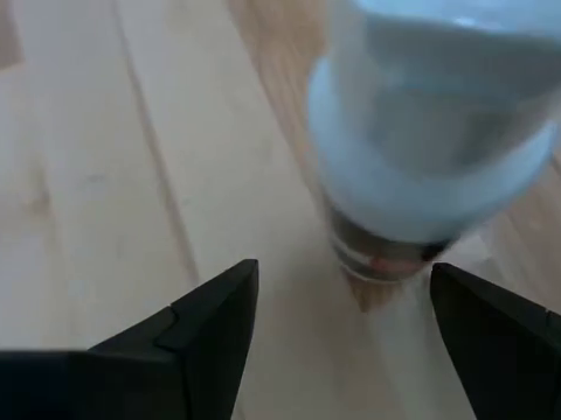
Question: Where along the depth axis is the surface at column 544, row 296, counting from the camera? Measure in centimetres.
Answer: 10.5 cm.

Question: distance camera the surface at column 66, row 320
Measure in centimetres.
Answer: 12.9 cm.

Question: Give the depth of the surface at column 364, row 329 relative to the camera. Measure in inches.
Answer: 4.4 in.

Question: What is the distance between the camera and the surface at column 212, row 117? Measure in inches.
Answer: 5.6 in.

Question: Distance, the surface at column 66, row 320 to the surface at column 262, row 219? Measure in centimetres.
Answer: 7.2 cm.

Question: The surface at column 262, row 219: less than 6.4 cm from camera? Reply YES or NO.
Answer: NO.

